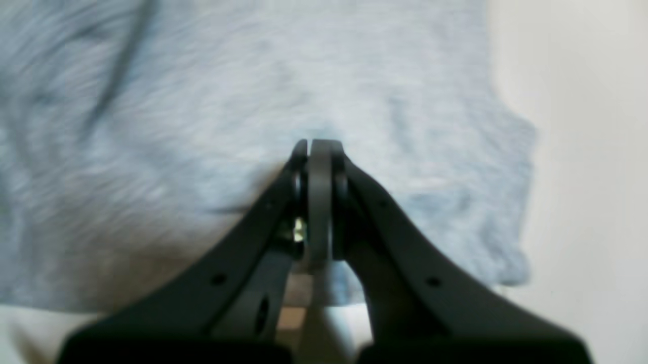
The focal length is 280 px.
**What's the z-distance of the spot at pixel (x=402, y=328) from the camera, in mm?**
61 mm

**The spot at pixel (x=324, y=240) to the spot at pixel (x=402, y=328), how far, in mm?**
38 mm

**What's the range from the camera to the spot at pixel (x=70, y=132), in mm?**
120 mm

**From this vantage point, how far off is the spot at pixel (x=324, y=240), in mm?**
93 mm

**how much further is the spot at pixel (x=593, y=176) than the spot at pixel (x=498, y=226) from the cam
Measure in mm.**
31 mm

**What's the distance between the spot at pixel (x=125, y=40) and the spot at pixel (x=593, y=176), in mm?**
287 mm

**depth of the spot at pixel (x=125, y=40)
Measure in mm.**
135 mm

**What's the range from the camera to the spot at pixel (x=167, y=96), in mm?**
127 mm

